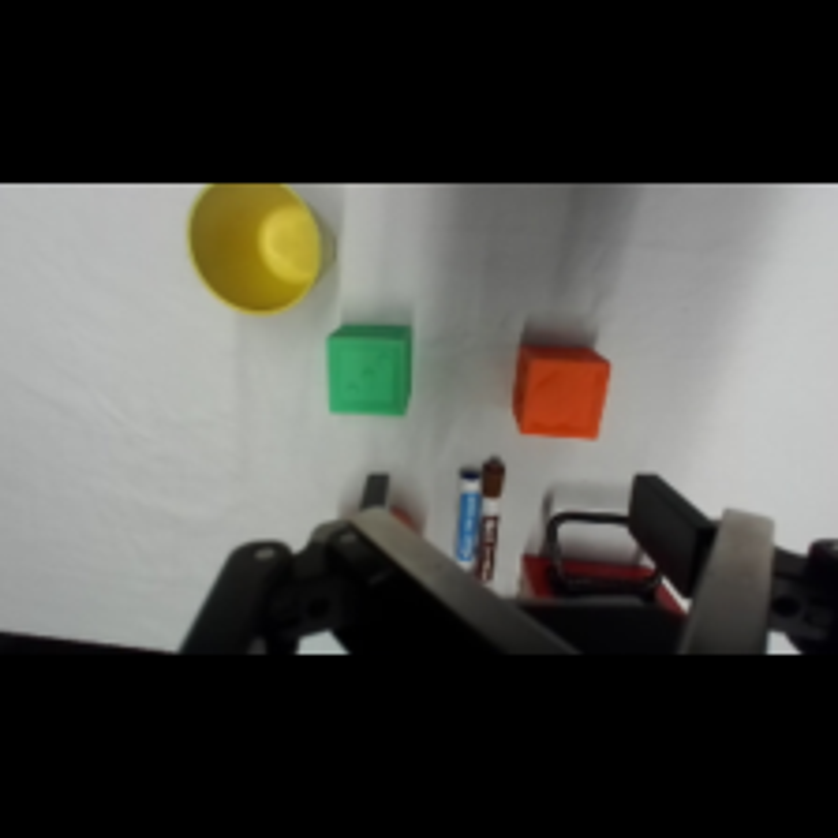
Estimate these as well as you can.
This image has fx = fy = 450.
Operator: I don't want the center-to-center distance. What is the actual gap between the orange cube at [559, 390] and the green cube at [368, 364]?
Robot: 7.7 cm
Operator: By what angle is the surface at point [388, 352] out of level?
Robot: 2 degrees
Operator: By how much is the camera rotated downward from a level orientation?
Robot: 71 degrees
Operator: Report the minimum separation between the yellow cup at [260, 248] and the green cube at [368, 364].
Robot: 3.0 cm
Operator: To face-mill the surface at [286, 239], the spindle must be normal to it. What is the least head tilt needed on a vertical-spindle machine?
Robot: 0 degrees
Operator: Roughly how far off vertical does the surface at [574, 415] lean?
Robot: 88 degrees
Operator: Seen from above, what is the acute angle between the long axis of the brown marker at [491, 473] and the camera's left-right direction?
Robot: 88 degrees
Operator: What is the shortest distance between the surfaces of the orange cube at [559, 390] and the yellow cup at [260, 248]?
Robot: 14.3 cm
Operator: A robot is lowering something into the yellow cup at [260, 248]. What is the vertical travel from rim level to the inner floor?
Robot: 7.7 cm
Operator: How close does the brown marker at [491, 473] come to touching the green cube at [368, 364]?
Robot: 9.4 cm
